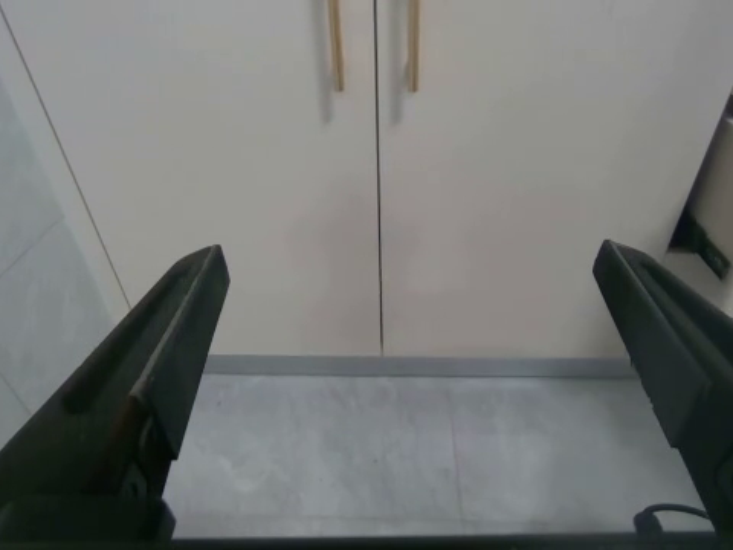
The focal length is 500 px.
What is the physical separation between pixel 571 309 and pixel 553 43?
0.411 m

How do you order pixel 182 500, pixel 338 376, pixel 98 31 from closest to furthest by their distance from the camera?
pixel 98 31
pixel 182 500
pixel 338 376

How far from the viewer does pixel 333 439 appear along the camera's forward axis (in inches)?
35.04

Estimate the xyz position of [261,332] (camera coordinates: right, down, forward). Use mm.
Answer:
(-179, 98, 853)

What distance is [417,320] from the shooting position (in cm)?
81.8

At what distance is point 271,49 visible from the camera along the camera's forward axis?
564 millimetres

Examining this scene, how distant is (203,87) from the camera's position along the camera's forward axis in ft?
1.955

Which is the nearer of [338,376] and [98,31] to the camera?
[98,31]

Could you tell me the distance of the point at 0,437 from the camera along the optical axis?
2.012 feet

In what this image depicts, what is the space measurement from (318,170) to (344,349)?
0.344 meters

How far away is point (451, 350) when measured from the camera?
86.2cm

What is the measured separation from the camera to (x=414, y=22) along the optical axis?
1.699 feet

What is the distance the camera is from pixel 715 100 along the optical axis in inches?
22.48

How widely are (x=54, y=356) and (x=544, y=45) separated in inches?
29.71

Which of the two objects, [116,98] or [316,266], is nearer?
[116,98]

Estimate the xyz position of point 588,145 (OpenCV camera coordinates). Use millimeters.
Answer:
(277, -161, 614)

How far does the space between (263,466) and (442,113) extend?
64.4 cm
